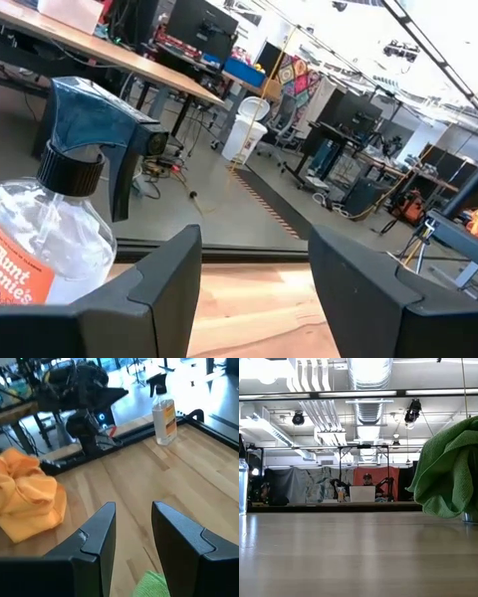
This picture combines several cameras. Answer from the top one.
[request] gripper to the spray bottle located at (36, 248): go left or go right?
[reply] left
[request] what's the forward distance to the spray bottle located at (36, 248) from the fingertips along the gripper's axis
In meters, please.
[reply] ~0.052 m
